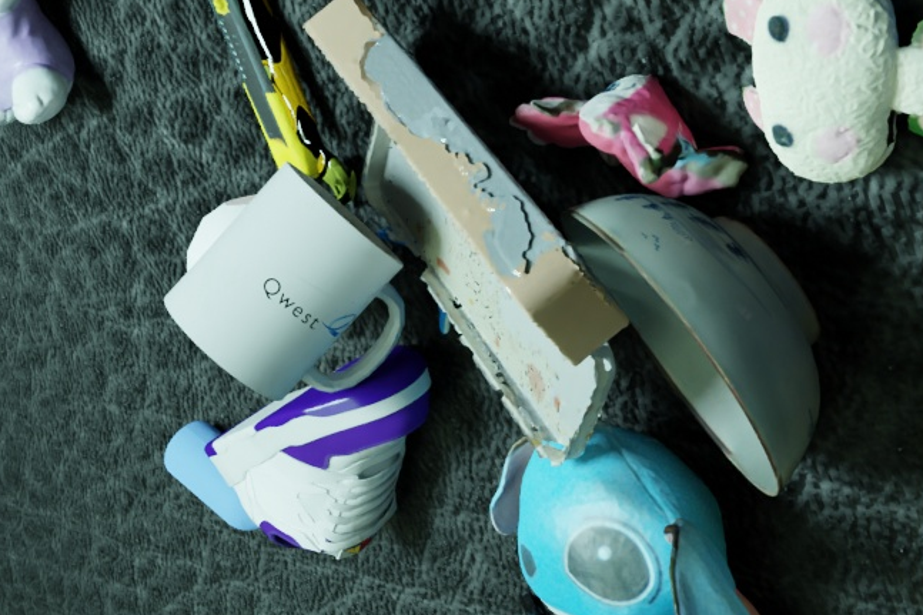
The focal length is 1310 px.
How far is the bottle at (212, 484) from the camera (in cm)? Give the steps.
Endpoints: (191, 421), (238, 529)
Actual size ≈ 8.8 cm
Size in the image = √((238 − 191)² + (529 − 421)²) = 118 px
Distance from the camera = focal length × actual size / size in the image = 1310 × 8.8 / 118 = 97.7 cm
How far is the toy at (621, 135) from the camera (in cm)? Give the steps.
Endpoints: (534, 99), (733, 186)
Actual size ≈ 9.4 cm
Size in the image = √((733 − 534)² + (186 − 99)²) = 217 px
Distance from the camera = focal length × actual size / size in the image = 1310 × 9.4 / 217 = 56.7 cm
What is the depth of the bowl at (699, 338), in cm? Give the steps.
Endpoints: (587, 201), (790, 477)
Actual size ≈ 14.3 cm
Size in the image = √((790 − 587)² + (477 − 201)²) = 343 px
Distance from the camera = focal length × actual size / size in the image = 1310 × 14.3 / 343 = 54.6 cm
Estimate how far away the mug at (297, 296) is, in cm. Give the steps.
Endpoints: (350, 212), (213, 361)
Actual size ≈ 10.9 cm
Size in the image = √((350 − 213)² + (361 − 212)²) = 202 px
Distance from the camera = focal length × actual size / size in the image = 1310 × 10.9 / 202 = 70.7 cm
